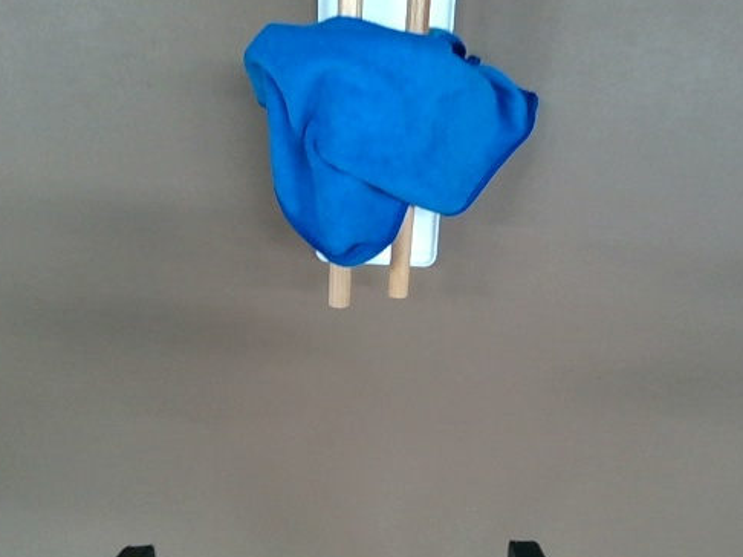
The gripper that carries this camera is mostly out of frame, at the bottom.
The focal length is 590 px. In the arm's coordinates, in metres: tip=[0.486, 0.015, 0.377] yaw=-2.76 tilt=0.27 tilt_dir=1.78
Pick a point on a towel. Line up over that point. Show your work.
Towel: at (390, 123)
Where the gripper would land: (379, 252)
Error right in the picture ≈ 0.012 m
Error up in the picture ≈ 0.108 m
Picture right, in the arm's axes = (cos(yaw), sin(yaw)) = (cos(-2.76), sin(-2.76)) = (-0.928, -0.372)
Picture up, in the arm's axes = (-sin(yaw), cos(yaw)) = (0.372, -0.928)
Move = error right × picture right + error up × picture up = 0.012 × (-0.928, -0.372) + 0.108 × (0.372, -0.928) = (0.029, -0.105) m
New position = tip + move = (0.486, 0.015) + (0.029, -0.105) = (0.515, -0.090) m
Length of the move = √(0.029² + (-0.105)²) = 0.109 m
Already lined up (within 0.02 m)? 0.109 ≥ 0.02, so no
